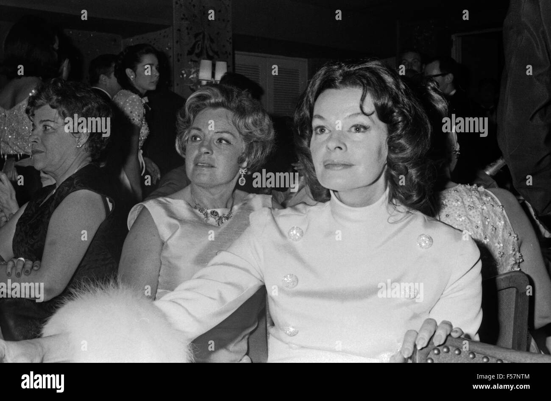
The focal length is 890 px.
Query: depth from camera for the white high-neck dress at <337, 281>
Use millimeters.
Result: Somewhere near 2032mm.
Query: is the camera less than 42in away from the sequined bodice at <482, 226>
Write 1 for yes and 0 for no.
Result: 0
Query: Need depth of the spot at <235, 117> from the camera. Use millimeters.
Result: The camera is 2489mm from the spot at <235, 117>.
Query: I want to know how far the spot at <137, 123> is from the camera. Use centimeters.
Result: I'd say 329.5cm.
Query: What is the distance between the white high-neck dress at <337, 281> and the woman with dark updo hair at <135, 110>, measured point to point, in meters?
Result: Roughly 1.511m in a straight line.
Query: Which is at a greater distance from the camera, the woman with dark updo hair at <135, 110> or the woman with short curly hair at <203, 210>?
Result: I think the woman with dark updo hair.
